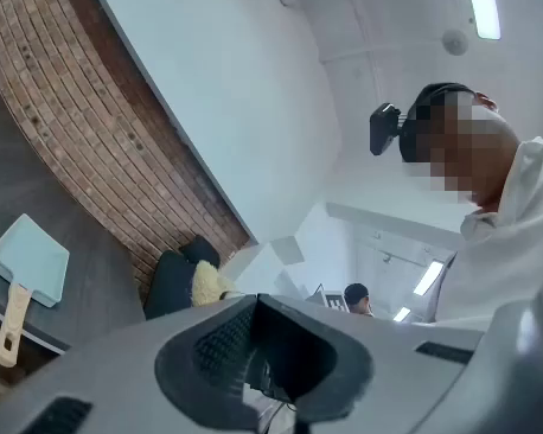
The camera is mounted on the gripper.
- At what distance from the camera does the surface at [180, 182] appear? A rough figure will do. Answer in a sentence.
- From the lens, the surface at [180, 182] is about 1.0 meters away.
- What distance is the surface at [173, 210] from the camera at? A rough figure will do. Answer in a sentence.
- The range from the camera to the surface at [173, 210] is 1.0 meters.
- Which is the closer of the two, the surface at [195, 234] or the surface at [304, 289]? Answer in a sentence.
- When the surface at [195, 234] and the surface at [304, 289] are compared by distance to the camera, the closer is the surface at [195, 234].
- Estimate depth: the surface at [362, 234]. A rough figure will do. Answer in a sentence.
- Looking through the camera, the surface at [362, 234] is about 3.2 meters away.
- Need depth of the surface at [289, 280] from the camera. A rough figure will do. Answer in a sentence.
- The surface at [289, 280] appears at a camera distance of 1.9 meters.
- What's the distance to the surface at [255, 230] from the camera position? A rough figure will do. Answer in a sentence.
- The camera's distance to the surface at [255, 230] comes out to 1.4 meters.
